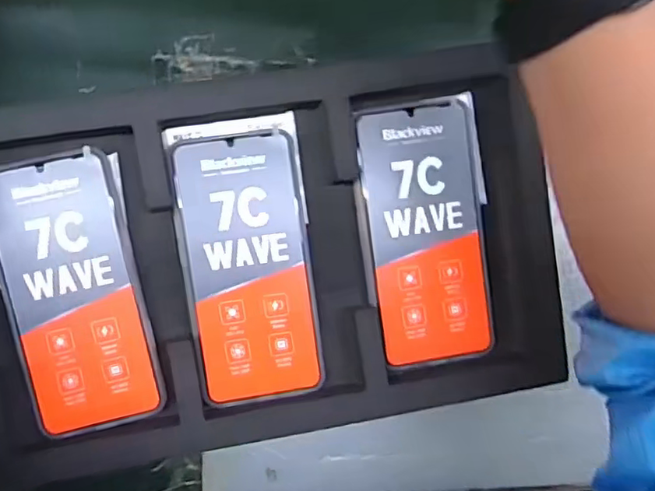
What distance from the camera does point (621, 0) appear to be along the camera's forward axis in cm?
23.9

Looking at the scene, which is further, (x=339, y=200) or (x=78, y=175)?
(x=339, y=200)

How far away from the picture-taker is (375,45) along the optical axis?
0.413 m

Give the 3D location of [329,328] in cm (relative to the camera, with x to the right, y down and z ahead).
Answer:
(0.0, 5.4, 36.3)

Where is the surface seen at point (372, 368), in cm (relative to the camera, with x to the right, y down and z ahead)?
(2.6, 7.6, 34.8)

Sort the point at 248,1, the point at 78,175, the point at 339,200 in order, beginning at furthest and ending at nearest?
the point at 248,1 → the point at 339,200 → the point at 78,175

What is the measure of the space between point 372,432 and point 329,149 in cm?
24.3

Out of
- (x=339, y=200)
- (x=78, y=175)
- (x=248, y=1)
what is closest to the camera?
(x=78, y=175)

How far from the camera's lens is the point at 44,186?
1.019 feet

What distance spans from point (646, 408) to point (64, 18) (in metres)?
0.411

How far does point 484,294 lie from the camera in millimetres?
378

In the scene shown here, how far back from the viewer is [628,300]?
0.290 metres

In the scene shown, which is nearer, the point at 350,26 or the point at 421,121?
the point at 421,121

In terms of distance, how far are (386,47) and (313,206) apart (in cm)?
13.4

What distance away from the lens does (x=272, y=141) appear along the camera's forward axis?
34.5 cm

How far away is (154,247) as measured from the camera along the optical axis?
333 mm

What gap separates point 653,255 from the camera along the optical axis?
0.278 meters

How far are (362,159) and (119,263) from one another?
0.163 metres

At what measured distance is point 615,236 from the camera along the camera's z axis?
0.944ft

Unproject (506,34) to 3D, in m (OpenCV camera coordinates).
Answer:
(0.078, -0.094, 0.269)

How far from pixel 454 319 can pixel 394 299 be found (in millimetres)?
42

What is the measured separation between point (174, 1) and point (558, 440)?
43.5cm
